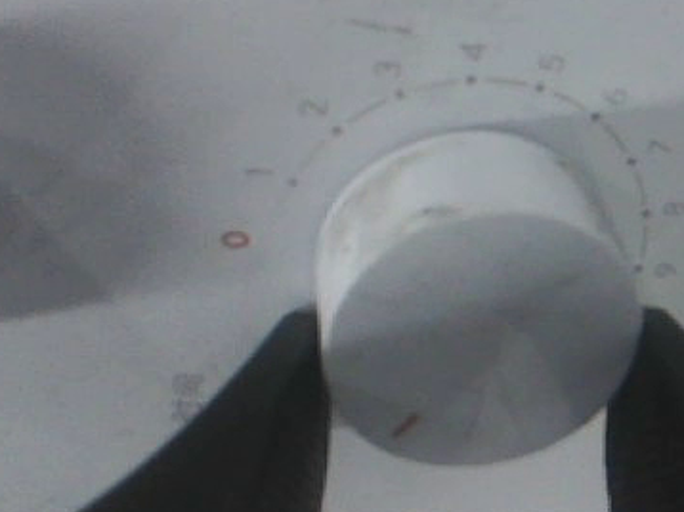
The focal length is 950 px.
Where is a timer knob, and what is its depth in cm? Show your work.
Position in the image: (482, 268)
Edge pixels: (454, 132), (498, 461)
Span in pixels = √((498 − 454)² + (461 − 132)²) = 332 px
Physical span ≈ 3.9 cm
Depth = focal length × physical span / span in pixels = 950 × 3.9 / 332 = 11.2 cm
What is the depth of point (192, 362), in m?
0.121
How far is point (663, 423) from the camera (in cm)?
9.5
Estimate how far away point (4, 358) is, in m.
0.116
